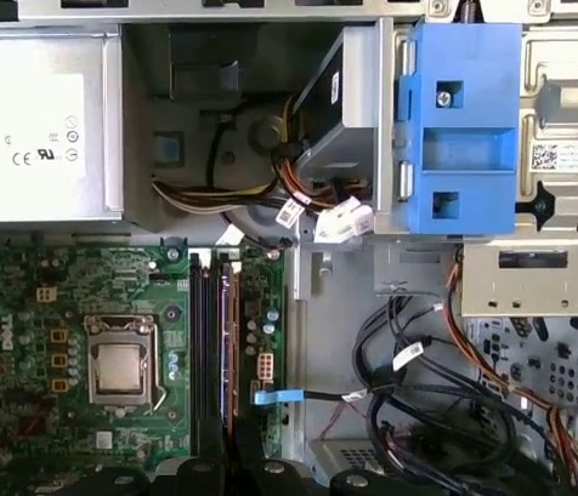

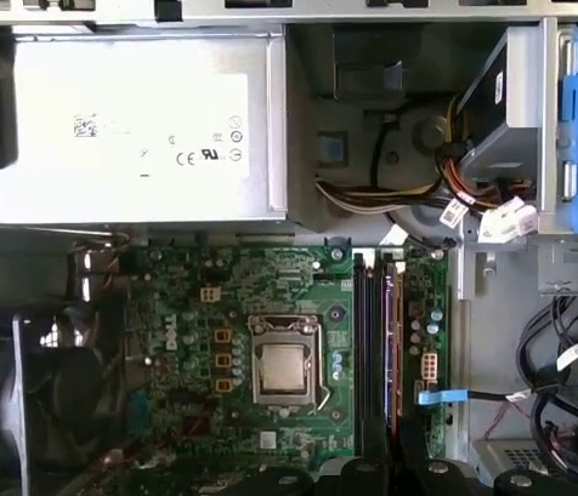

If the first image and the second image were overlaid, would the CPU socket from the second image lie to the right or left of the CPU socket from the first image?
Right
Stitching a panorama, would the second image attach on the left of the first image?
Yes
